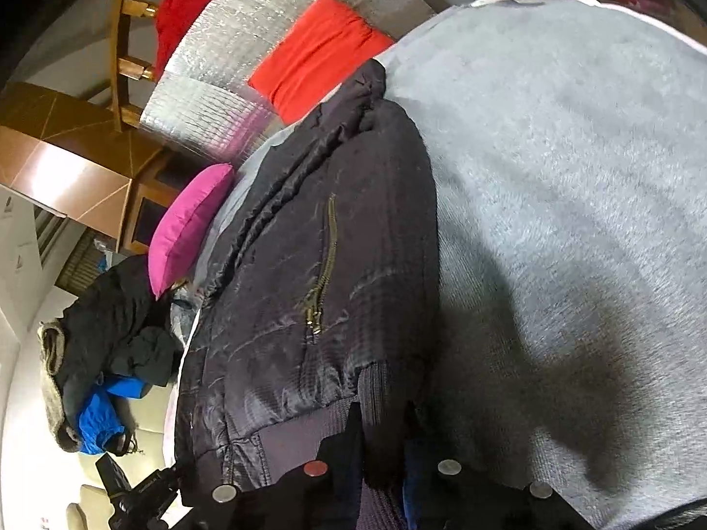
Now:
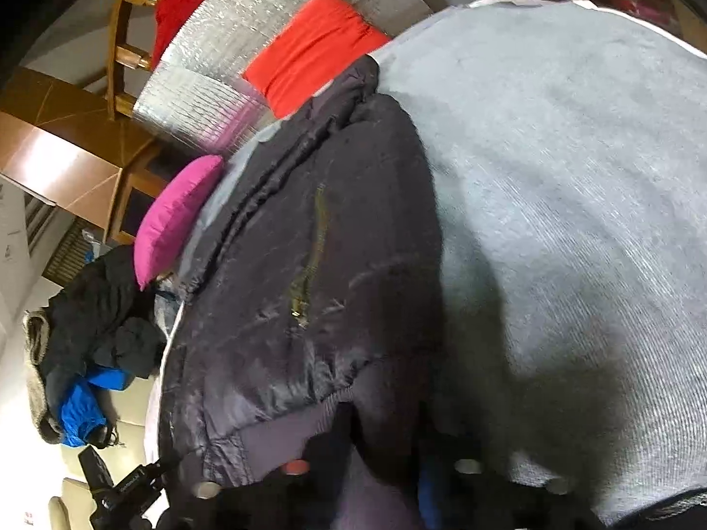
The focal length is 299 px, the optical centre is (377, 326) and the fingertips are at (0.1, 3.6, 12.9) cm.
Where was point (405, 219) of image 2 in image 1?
[411, 231]
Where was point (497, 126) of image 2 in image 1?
[506, 133]
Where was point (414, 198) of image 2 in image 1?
[421, 209]
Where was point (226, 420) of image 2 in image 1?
[245, 421]
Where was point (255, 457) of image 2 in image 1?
[272, 457]
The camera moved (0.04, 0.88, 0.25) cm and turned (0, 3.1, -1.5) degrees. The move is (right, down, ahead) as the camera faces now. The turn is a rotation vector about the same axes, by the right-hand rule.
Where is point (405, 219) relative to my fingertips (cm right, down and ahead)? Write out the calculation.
In image 1: (411, 231)
Lens distortion: too large to triangulate
Depth ~ 14.0 cm
Right of the camera ~ 1.3 cm
Down from the camera ~ -5.3 cm
From the fingertips = (right, down, depth) - fingertips = (1.3, -5.3, 14.0) - (0.1, 3.6, 12.9) = (1.2, -8.9, 1.1) cm
Between the fingers? no
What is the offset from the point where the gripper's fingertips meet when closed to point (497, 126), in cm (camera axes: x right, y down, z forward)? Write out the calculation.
In image 1: (506, 133)
Lens distortion: too large to triangulate
Depth ~ 14.1 cm
Right of the camera ~ 7.3 cm
Down from the camera ~ -12.2 cm
From the fingertips = (right, down, depth) - fingertips = (7.3, -12.2, 14.1) - (0.1, 3.6, 12.9) = (7.2, -15.8, 1.2) cm
Between the fingers? no
